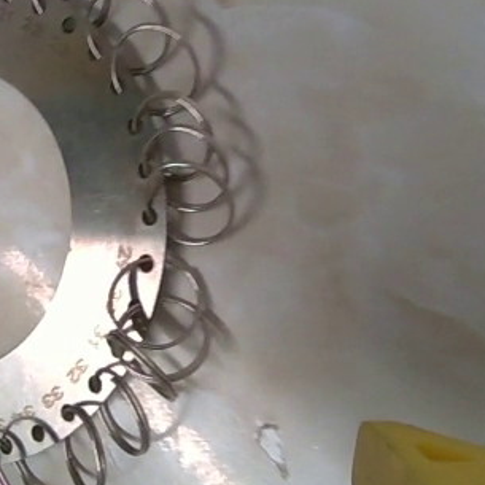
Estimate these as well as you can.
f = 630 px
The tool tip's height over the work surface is 0.06 meters.
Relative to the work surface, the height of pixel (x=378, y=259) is 0.00 meters.
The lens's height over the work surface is 0.14 meters.
